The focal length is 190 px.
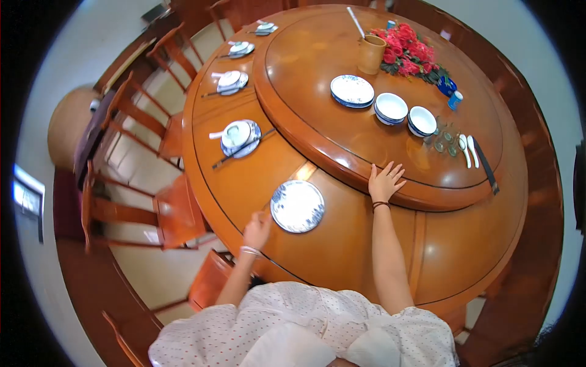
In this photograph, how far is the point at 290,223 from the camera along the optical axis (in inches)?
22.00

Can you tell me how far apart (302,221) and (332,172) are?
0.177 m

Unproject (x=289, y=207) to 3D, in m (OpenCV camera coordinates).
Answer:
(-0.043, 0.060, 0.578)

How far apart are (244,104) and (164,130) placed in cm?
90.6

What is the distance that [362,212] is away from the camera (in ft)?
1.869

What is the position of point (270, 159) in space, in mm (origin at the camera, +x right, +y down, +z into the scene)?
(-112, -95, 627)

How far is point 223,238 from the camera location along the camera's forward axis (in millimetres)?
565

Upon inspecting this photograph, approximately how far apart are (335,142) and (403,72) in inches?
21.45

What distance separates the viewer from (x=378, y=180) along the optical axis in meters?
0.500

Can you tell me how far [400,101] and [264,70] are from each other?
566 millimetres

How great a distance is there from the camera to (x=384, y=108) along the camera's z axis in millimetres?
524

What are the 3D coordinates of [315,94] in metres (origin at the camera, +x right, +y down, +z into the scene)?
(0.046, -0.342, 0.632)

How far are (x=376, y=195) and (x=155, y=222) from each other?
4.188 feet

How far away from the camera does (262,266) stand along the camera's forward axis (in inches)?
20.32

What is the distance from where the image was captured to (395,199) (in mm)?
517

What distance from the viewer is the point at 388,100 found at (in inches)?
20.45

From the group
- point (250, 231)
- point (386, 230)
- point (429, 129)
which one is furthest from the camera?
point (429, 129)

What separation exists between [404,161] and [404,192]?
10.2 centimetres

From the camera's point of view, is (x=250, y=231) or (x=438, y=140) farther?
(x=438, y=140)

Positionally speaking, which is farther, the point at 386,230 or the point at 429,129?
the point at 429,129

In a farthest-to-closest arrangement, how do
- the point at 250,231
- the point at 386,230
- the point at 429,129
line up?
the point at 429,129
the point at 250,231
the point at 386,230

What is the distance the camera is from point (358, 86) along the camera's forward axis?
0.609 m
